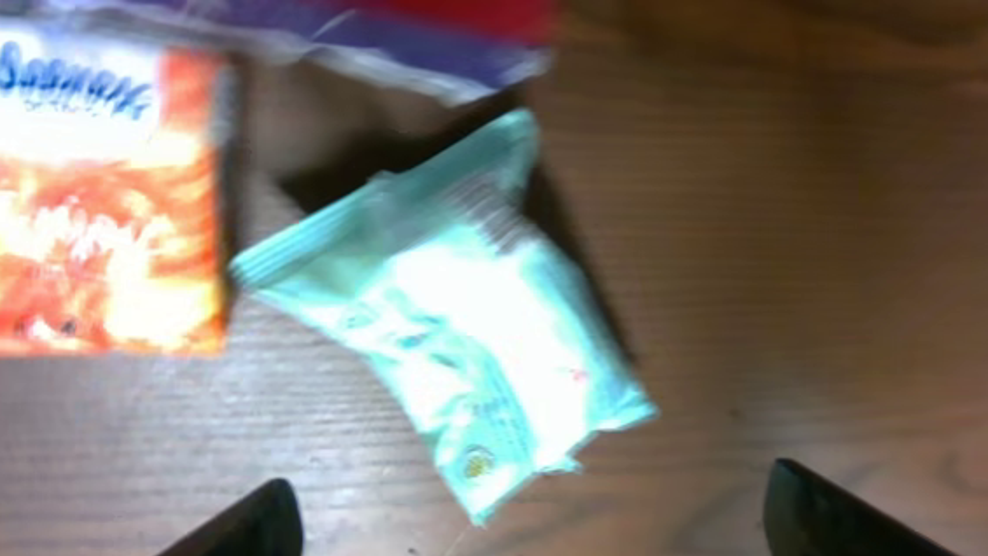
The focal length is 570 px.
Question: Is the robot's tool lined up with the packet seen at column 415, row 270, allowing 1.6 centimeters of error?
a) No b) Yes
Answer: a) No

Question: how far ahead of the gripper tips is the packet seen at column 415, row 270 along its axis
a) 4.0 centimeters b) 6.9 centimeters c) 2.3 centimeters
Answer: b) 6.9 centimeters

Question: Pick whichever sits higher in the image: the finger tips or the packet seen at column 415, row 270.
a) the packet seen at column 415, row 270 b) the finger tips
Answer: a) the packet seen at column 415, row 270

